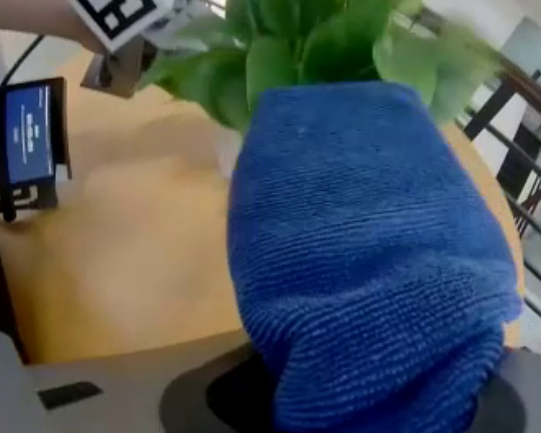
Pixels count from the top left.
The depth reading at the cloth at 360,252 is 0.066 m.
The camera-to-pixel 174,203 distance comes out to 0.287 m.
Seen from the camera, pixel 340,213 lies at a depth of 0.072 m.
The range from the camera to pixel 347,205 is 0.073 m.
